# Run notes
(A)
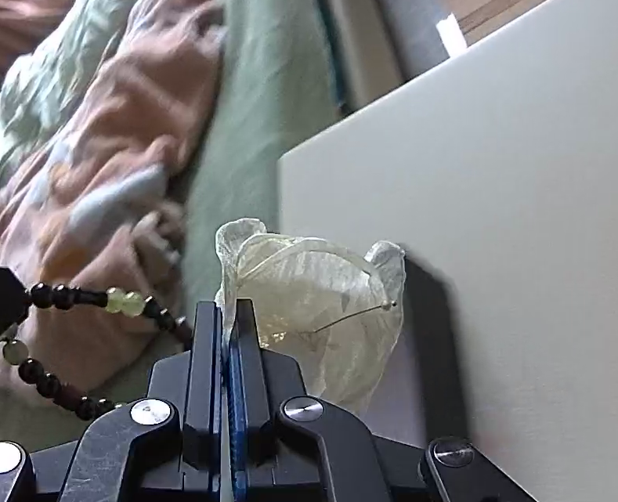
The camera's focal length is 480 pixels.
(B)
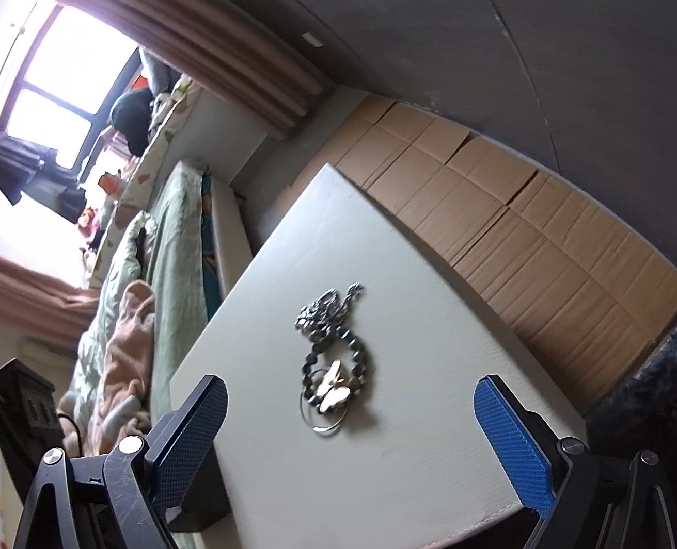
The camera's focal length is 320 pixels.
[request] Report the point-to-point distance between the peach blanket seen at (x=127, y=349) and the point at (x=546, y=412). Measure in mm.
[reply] approximately 752 mm
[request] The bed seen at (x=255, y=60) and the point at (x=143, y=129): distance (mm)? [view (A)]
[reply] approximately 143 mm
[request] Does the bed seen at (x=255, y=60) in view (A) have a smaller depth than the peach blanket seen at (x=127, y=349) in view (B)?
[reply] yep
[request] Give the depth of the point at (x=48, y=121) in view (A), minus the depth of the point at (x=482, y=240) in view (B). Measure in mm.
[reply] 240 mm
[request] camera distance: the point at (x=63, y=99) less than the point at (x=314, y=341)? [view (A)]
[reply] nope
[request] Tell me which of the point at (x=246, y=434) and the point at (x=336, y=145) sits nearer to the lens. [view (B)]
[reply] the point at (x=246, y=434)
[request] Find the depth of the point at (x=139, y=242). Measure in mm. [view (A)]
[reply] approximately 391 mm
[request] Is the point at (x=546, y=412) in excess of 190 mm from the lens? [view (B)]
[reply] nope
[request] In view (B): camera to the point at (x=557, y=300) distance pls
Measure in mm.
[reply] approximately 492 mm
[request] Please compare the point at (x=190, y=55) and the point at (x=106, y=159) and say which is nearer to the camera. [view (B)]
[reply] the point at (x=190, y=55)
